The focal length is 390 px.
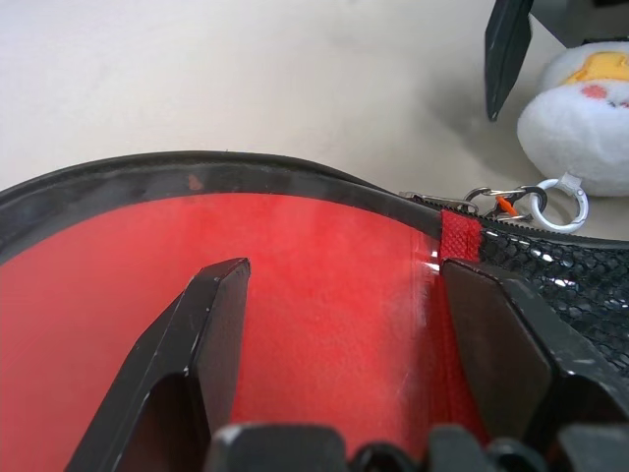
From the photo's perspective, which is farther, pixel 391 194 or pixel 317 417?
pixel 391 194

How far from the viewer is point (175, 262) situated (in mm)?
115

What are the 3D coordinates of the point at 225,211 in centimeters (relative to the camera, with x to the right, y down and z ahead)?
(-2.8, -0.9, 12.5)

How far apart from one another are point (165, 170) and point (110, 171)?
18 mm

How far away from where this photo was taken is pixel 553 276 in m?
0.11

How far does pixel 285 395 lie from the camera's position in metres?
0.09

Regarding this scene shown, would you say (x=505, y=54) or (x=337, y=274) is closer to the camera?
(x=337, y=274)

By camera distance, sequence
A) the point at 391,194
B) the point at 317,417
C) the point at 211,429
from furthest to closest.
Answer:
1. the point at 391,194
2. the point at 317,417
3. the point at 211,429

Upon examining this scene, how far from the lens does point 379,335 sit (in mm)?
100

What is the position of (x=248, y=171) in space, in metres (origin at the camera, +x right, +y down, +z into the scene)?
(-0.022, -0.024, 0.136)

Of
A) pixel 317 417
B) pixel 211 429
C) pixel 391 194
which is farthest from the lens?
pixel 391 194

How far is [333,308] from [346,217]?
0.110 feet

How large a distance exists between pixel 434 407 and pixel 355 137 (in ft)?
0.49

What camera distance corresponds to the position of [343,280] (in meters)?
0.11

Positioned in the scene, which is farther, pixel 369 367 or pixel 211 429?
pixel 369 367

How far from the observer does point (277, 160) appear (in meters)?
0.14

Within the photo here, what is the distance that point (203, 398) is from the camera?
0.205 feet

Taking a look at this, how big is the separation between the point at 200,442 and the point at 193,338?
1.8 centimetres

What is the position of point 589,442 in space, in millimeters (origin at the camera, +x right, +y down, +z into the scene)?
(39, 28, 52)

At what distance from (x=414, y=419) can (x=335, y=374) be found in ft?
0.07

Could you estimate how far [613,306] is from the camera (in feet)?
0.33

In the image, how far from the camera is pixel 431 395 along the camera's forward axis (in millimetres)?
91

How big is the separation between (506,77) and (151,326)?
18.2cm
